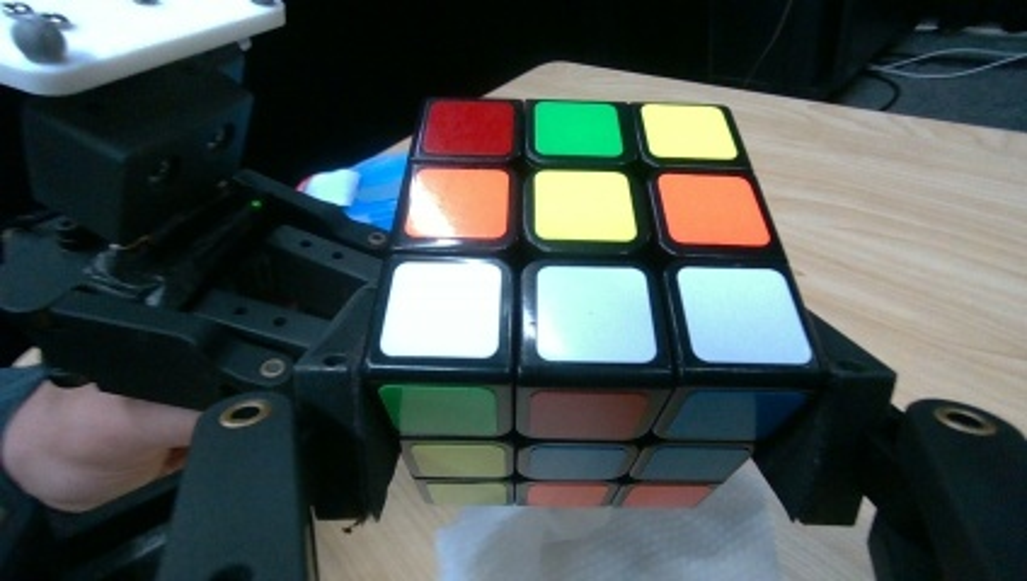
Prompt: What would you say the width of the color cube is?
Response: 2.3 inches

